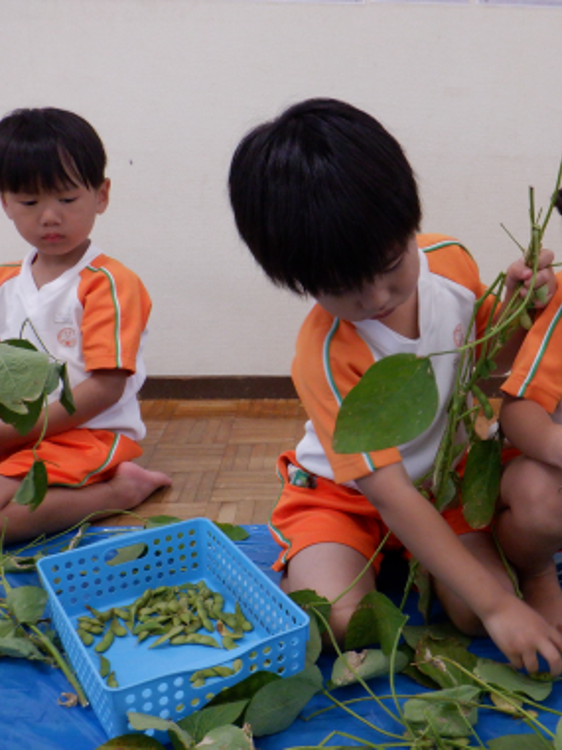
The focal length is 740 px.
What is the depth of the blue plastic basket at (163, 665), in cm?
100.0
